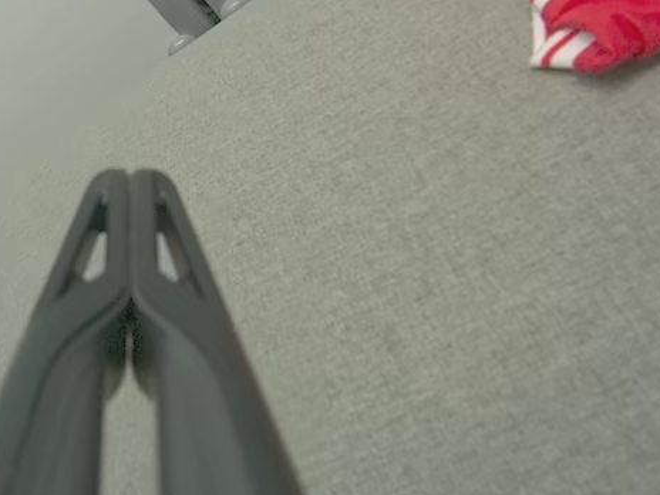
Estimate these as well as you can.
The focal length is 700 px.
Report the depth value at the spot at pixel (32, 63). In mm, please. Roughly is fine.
The estimated depth of the spot at pixel (32, 63) from the camera is 704 millimeters.
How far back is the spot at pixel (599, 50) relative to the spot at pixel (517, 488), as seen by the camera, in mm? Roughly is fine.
Compared with the spot at pixel (517, 488), the spot at pixel (599, 50) is farther from the lens by 44 millimeters.
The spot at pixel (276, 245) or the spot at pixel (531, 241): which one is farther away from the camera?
Between the spot at pixel (276, 245) and the spot at pixel (531, 241), the one lying at greater depth is the spot at pixel (276, 245).
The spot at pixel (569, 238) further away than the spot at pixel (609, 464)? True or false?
True
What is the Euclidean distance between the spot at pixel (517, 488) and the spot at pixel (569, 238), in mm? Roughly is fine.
The distance of the spot at pixel (517, 488) from the spot at pixel (569, 238) is about 70 millimeters.
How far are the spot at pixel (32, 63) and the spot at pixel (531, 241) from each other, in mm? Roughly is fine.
distance from the spot at pixel (32, 63) to the spot at pixel (531, 241) is roughly 639 millimeters
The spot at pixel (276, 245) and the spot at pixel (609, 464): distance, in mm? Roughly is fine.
From the spot at pixel (276, 245) to the spot at pixel (609, 464) it is 128 millimeters.
